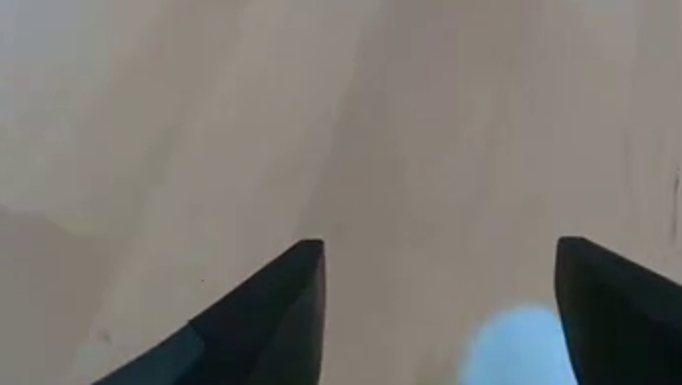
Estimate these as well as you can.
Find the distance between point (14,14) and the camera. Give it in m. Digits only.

0.236

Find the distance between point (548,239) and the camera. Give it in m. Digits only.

0.198

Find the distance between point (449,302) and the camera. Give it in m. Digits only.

0.191

